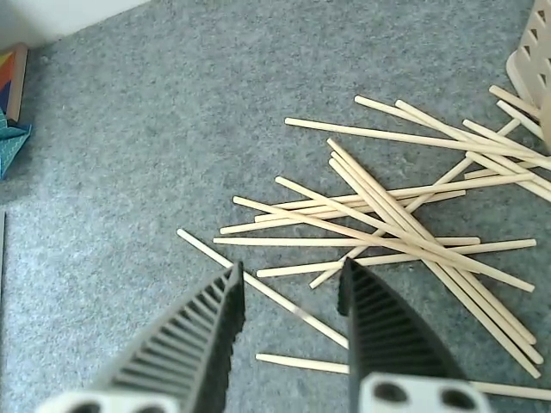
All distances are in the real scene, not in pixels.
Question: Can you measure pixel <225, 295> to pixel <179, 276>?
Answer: 23.1 cm

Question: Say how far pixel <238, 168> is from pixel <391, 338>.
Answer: 27.1 cm

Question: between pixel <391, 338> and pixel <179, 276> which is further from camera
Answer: pixel <179, 276>

